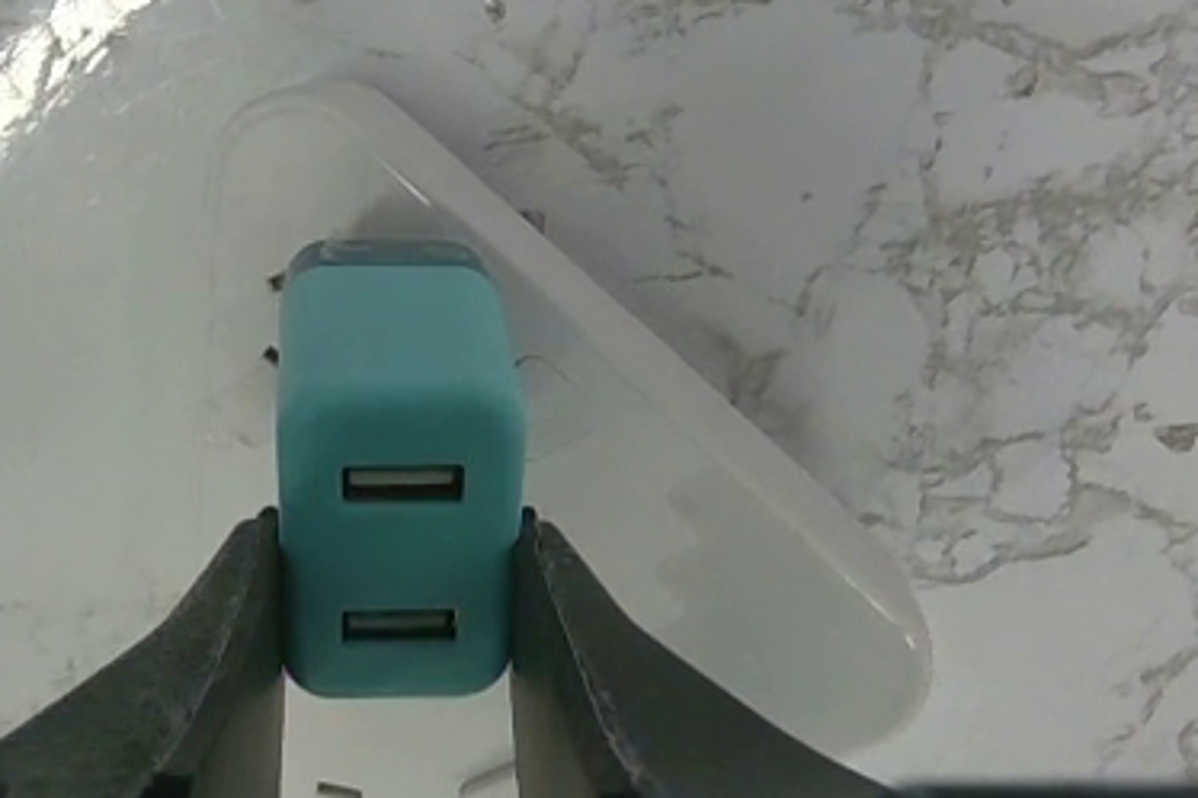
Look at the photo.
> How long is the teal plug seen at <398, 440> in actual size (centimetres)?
5.3 cm.
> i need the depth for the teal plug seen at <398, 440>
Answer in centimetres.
12.9 cm.
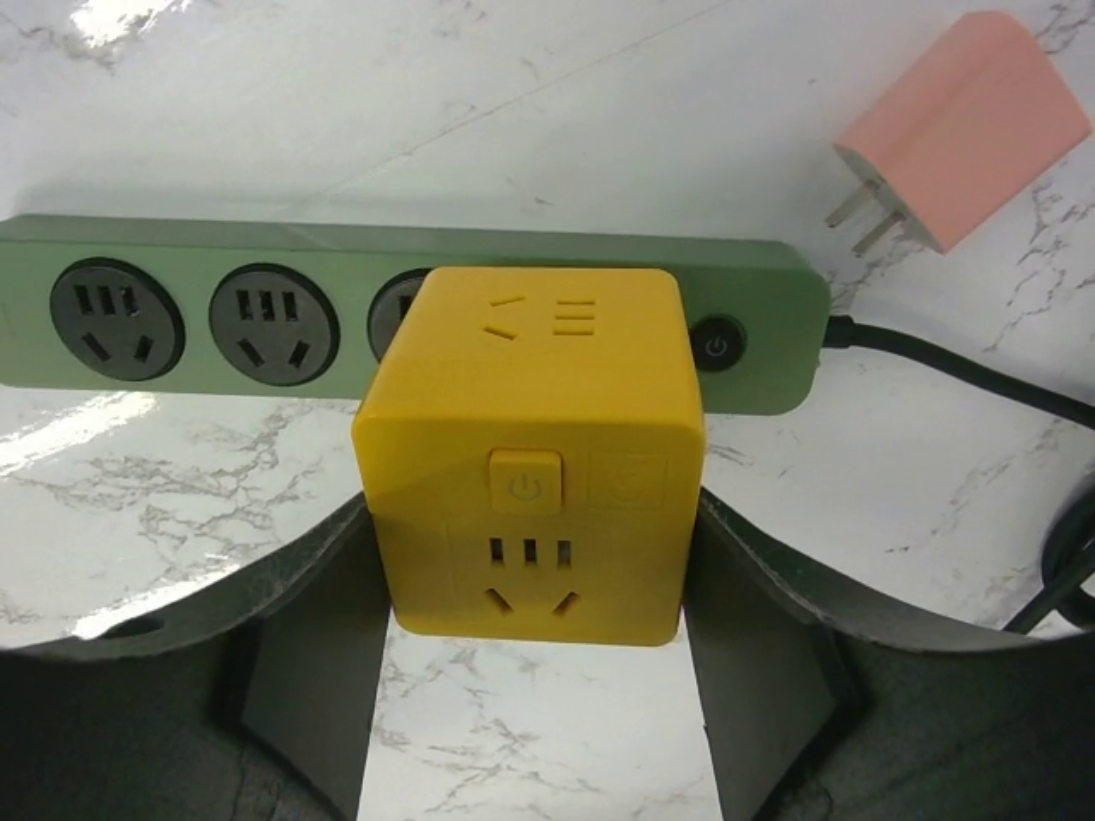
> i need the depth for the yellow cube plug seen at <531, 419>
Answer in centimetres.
10.7 cm.
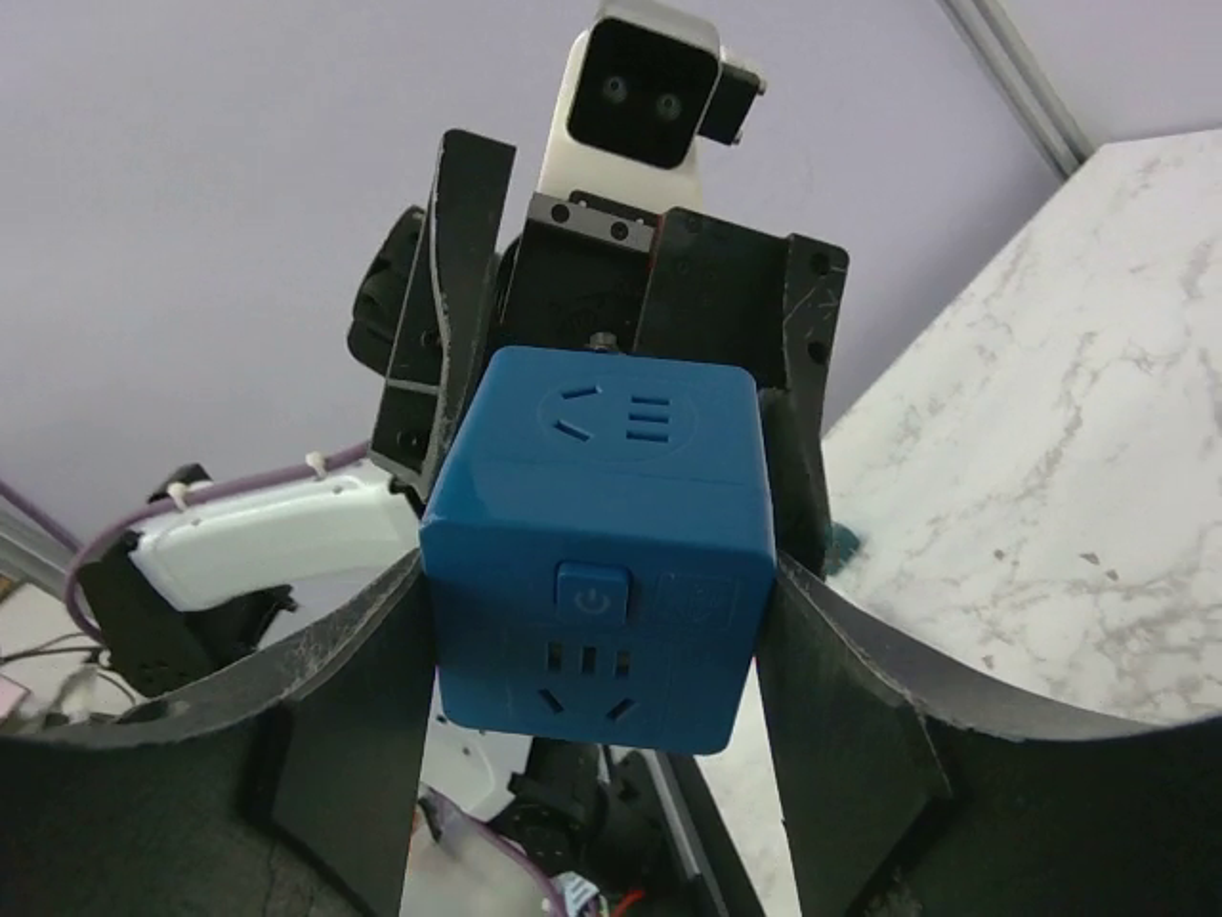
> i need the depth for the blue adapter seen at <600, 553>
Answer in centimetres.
12.4 cm.
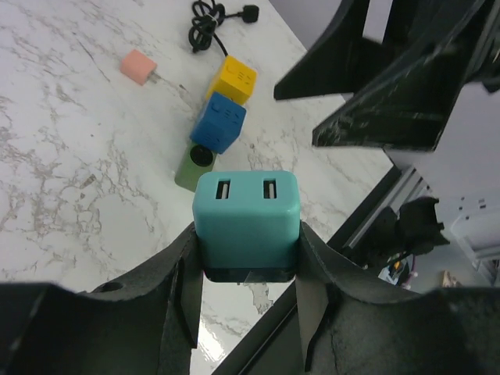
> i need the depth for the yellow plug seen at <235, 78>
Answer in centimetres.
48.8 cm.
